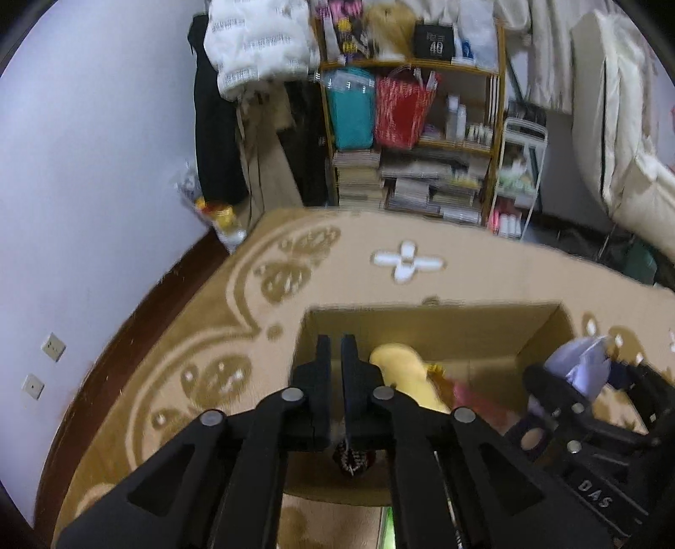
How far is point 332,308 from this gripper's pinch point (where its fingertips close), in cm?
7.6

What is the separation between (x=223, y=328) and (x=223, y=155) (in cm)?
76.9

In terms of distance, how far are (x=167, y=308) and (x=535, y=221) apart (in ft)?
6.34

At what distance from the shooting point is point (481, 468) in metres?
0.04

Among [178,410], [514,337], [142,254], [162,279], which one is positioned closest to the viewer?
[514,337]

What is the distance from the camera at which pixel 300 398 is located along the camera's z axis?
0.244ft

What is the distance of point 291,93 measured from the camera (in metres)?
0.89

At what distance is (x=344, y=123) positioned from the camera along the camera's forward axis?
86.0 centimetres

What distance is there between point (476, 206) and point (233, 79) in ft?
3.48

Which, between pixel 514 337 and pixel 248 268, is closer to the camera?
pixel 514 337

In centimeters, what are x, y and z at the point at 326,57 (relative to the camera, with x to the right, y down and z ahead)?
(-2.8, -81.4, 71.7)

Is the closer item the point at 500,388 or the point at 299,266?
the point at 500,388

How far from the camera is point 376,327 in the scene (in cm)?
22.1

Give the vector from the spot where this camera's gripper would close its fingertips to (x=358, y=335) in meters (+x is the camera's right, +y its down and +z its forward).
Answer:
(0.023, 0.020, 0.103)

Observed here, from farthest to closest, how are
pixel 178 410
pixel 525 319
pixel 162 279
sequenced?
pixel 162 279 → pixel 178 410 → pixel 525 319

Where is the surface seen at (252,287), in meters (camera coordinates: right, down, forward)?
(-0.133, 0.019, 0.413)

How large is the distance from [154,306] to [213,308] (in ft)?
2.78

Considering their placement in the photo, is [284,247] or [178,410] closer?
[178,410]

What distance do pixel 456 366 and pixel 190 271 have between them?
1219 millimetres

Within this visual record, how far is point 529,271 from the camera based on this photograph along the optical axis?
0.36m

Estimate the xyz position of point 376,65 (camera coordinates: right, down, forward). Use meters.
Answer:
(0.157, -0.767, 0.711)

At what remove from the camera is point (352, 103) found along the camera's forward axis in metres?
0.79

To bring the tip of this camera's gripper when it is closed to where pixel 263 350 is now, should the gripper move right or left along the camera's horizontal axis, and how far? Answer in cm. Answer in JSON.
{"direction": "left", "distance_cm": 9.0}

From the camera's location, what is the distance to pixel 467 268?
1.240 ft

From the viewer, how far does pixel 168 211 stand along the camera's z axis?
94.7cm

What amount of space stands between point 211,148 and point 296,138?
0.37 metres

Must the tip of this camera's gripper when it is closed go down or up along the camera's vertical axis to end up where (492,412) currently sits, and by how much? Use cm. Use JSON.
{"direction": "down", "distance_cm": 10.3}
